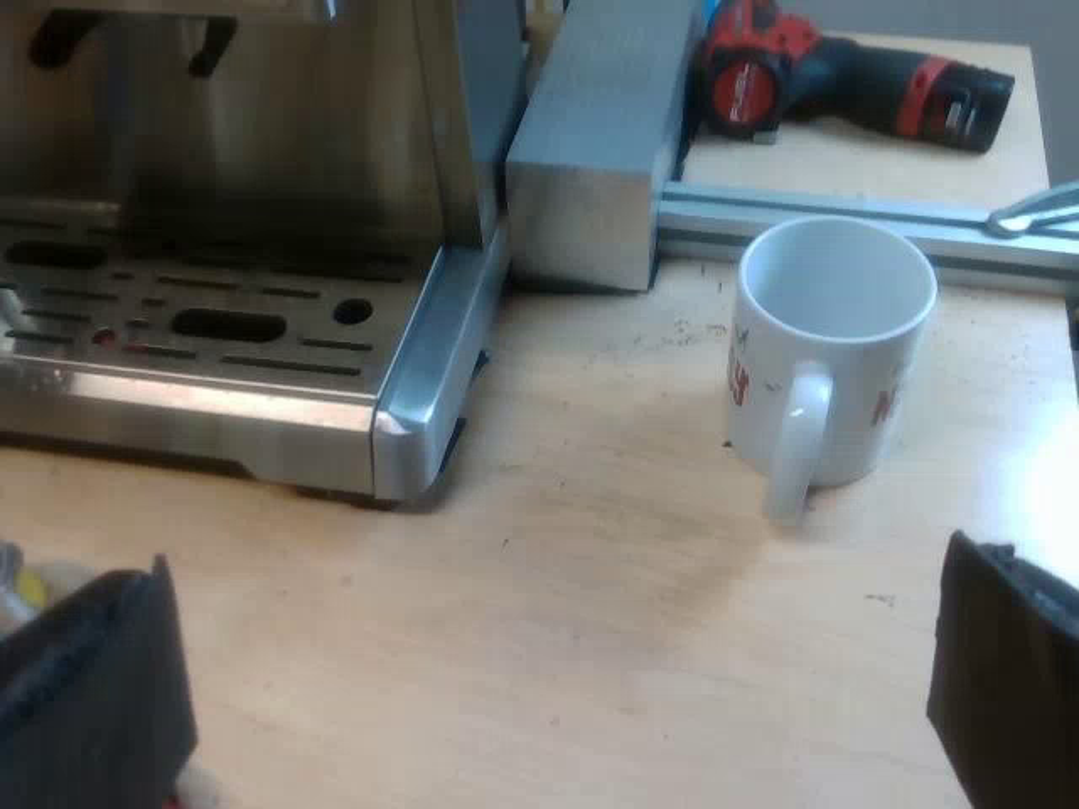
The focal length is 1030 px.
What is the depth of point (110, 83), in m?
0.50
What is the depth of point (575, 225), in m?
0.55
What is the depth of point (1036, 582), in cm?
9.3
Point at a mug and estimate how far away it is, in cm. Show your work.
Location: (837, 294)
Edge pixels: (765, 504), (857, 220)
Apparent size = sqrt((857 - 765)^2 + (504 - 220)^2) = 299 px
True size: about 13.5 cm
Depth = focal length * true size / apparent size = 1030 * 13.5 / 299 = 46.5 cm
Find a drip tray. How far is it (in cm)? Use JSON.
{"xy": [211, 353], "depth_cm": 47.7}
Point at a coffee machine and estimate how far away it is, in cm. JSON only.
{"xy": [253, 240], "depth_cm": 53.3}
